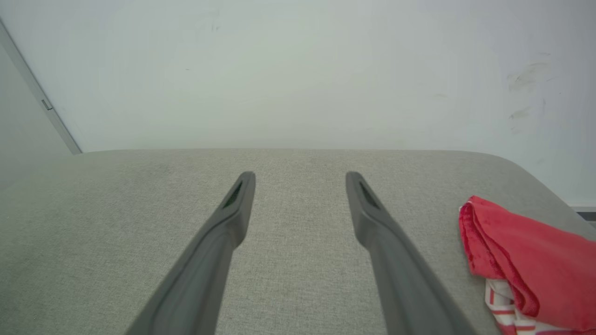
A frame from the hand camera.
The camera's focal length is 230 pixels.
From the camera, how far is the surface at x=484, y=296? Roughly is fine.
around 0.22 meters
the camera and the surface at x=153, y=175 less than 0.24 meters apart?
nope
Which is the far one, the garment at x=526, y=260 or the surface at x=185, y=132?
the surface at x=185, y=132
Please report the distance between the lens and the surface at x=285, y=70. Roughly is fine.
around 0.58 meters
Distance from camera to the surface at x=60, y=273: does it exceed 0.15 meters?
yep
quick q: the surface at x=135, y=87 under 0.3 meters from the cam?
nope
